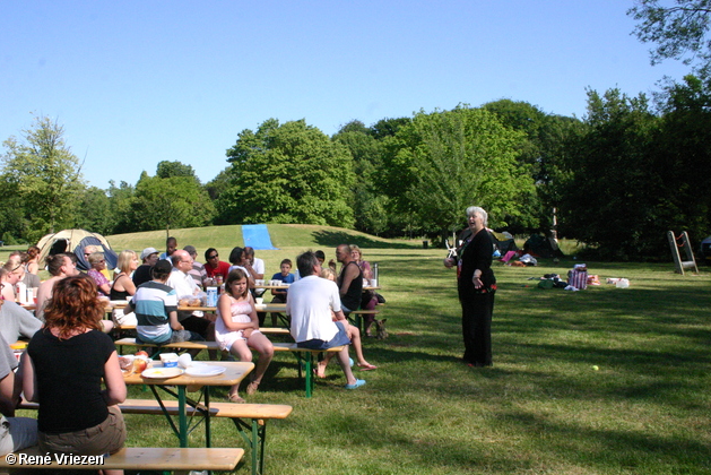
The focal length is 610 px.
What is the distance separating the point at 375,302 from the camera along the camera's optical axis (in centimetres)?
986

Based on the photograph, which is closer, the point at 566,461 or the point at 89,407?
the point at 89,407

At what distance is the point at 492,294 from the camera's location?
7.33 m

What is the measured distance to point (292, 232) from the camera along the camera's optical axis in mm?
52975

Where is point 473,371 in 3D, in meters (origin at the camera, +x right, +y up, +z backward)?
(1.39, -1.59, -7.23)

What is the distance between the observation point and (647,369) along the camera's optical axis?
7313mm

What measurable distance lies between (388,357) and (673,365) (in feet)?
11.5

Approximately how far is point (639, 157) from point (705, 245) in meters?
5.93

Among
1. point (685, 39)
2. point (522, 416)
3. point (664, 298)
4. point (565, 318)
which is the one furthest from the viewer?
point (685, 39)

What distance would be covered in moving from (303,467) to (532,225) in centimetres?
5116

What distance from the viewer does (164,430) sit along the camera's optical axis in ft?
16.6

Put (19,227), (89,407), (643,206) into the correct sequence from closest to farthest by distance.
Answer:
1. (89,407)
2. (643,206)
3. (19,227)

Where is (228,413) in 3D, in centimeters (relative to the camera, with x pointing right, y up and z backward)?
(-89, -124, -431)

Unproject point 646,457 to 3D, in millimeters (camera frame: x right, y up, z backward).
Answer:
(2152, -1628, -4513)

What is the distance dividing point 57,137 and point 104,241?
42.2 ft

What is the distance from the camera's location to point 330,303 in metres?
6.35

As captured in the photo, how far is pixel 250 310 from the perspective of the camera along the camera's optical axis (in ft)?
20.3

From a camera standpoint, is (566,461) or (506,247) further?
(506,247)

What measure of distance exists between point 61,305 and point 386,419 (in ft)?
10.2

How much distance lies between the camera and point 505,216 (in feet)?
171

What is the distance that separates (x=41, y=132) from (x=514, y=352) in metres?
31.0

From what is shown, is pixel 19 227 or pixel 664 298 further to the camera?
pixel 19 227

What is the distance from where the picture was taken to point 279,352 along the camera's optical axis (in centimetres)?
840
